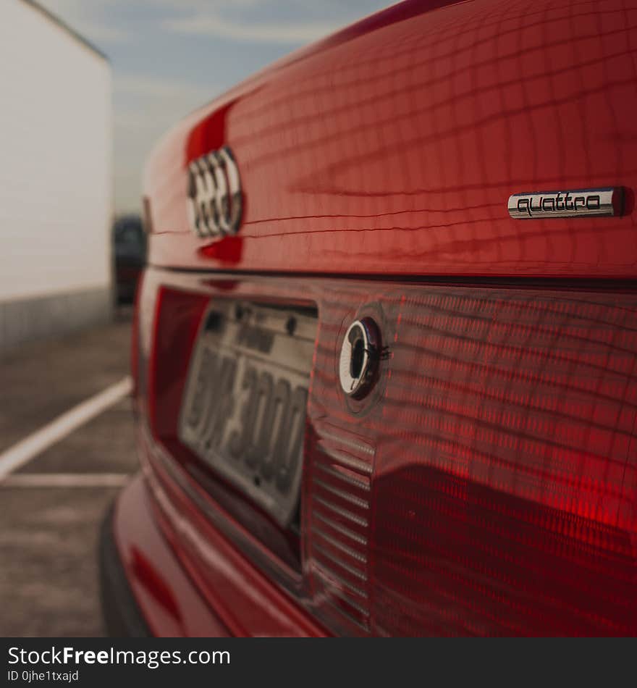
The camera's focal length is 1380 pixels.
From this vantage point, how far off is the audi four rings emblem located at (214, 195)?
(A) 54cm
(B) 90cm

(B) 90cm

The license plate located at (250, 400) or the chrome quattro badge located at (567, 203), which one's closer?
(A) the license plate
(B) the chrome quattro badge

(B) the chrome quattro badge

